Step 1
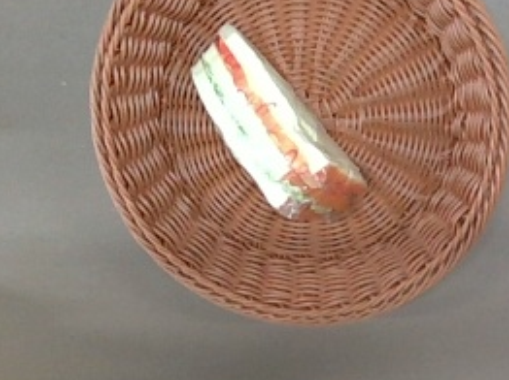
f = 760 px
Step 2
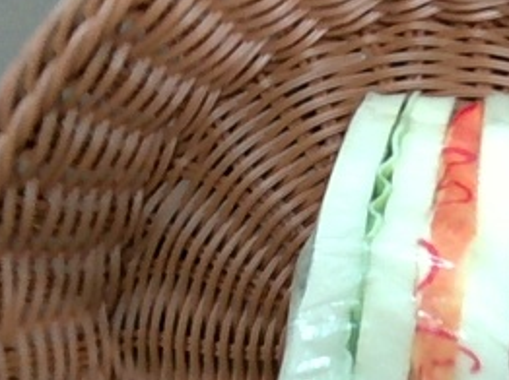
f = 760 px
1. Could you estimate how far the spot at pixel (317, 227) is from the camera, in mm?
188
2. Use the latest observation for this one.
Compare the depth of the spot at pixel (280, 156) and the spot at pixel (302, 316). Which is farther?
spot at pixel (280, 156)
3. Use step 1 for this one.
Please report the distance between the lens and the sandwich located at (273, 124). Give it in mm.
493
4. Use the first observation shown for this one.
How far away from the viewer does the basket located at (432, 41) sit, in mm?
552
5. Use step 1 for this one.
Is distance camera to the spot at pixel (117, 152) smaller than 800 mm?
Yes
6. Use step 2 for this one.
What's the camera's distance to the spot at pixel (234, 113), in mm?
252
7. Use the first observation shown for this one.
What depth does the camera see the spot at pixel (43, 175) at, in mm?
634
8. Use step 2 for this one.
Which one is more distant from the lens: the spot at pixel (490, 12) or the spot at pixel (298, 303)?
spot at pixel (490, 12)
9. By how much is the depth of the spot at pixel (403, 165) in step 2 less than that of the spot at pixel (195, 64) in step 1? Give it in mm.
387
